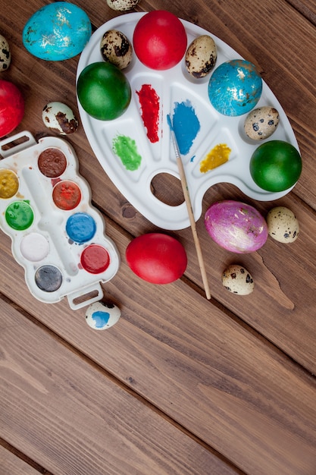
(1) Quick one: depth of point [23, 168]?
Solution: 56.8 cm
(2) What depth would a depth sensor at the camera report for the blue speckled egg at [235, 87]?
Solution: 52.3 cm
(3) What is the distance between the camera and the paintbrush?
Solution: 56.2 cm
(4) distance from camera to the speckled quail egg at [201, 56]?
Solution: 53.5 cm
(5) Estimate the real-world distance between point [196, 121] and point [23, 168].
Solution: 16.2 cm
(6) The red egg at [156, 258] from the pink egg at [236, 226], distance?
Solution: 7.4 cm
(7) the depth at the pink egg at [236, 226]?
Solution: 54.5 cm
